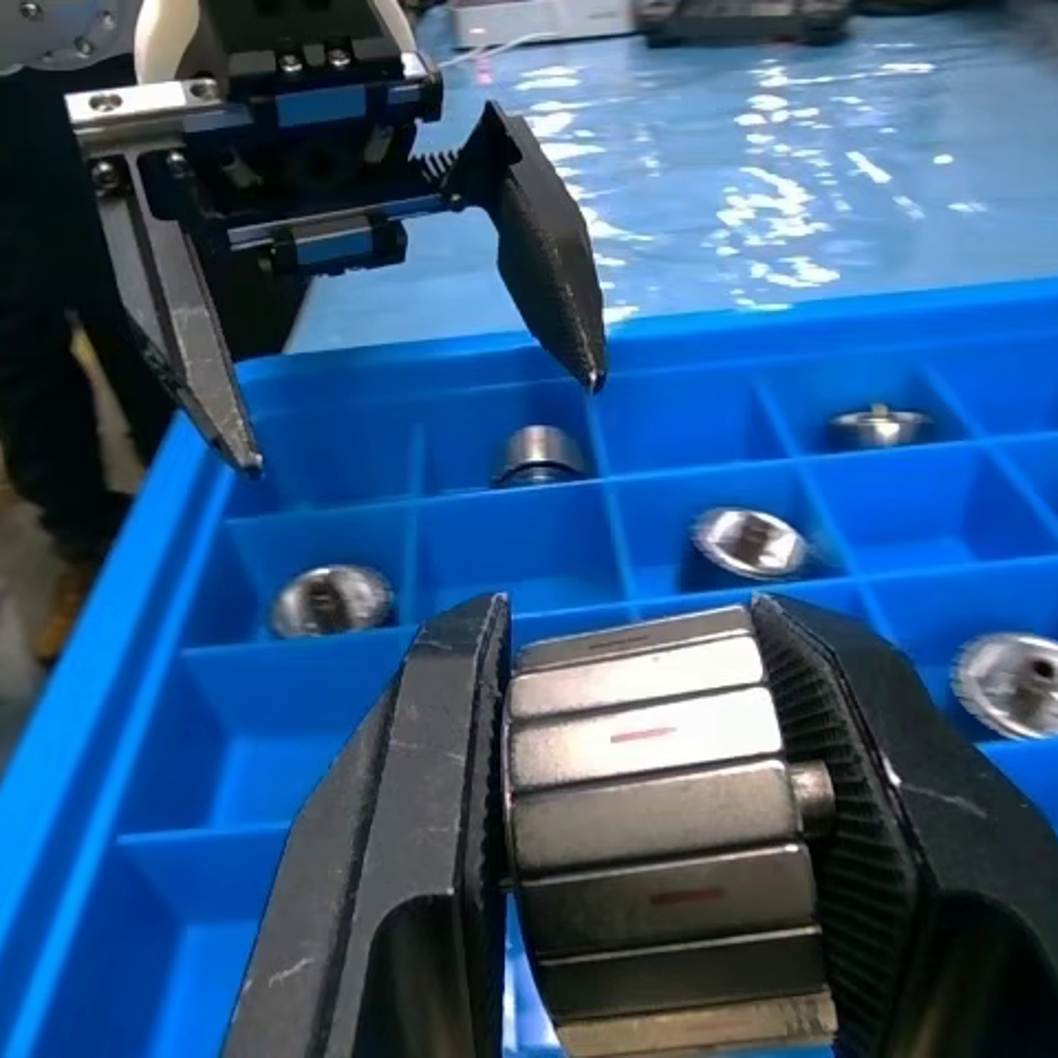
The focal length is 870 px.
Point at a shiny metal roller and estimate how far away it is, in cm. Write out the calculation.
Pixel: (657, 814)
Edges: (512, 845), (831, 821)
Span in pixels = sqrt((831 - 512)^2 + (845 - 821)^2) = 320 px
Physical span: about 2.7 cm
Distance from the camera = focal length * physical span / span in pixels = 870 * 2.7 / 320 = 7.3 cm
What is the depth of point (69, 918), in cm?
14.9
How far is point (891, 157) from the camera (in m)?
0.544
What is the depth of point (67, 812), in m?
0.158
